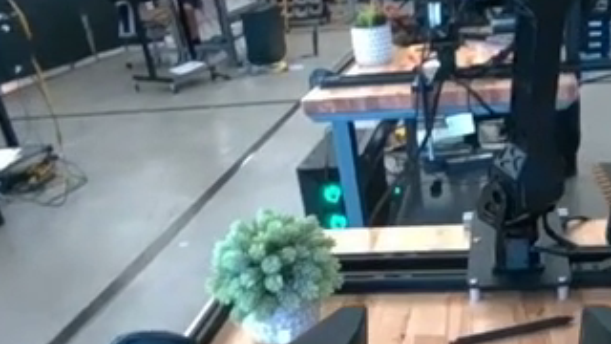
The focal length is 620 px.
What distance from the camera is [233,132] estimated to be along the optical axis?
4.74 meters

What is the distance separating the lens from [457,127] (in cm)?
176.4

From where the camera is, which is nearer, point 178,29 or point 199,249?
point 199,249

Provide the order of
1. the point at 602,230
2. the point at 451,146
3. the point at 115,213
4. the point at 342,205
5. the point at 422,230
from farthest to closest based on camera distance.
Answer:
1. the point at 115,213
2. the point at 451,146
3. the point at 342,205
4. the point at 422,230
5. the point at 602,230

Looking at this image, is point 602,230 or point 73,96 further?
point 73,96

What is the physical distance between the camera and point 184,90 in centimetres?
603.9

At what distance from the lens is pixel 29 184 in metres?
4.24

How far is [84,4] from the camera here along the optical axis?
19.820 feet

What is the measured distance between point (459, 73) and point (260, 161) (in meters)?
2.36

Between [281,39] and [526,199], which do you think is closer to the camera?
[526,199]

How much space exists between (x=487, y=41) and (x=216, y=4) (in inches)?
170.11

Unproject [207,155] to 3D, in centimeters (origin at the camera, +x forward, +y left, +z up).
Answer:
(431.0, 62.0, 9.7)

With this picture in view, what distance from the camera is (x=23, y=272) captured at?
3147 mm

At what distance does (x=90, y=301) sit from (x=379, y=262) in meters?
2.19

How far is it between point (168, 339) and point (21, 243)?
3043 millimetres

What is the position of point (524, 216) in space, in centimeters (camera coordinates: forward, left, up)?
(70.2, -25.9, -5.2)

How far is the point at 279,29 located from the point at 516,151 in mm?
5477

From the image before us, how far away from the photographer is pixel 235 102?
5530 mm

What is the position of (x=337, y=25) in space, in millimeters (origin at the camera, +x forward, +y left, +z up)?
(6132, -331, 1393)

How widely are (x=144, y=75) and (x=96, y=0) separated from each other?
0.76m

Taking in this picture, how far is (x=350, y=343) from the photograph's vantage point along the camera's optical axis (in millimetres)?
85

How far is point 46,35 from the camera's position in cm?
574.0

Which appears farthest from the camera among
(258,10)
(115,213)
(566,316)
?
(258,10)
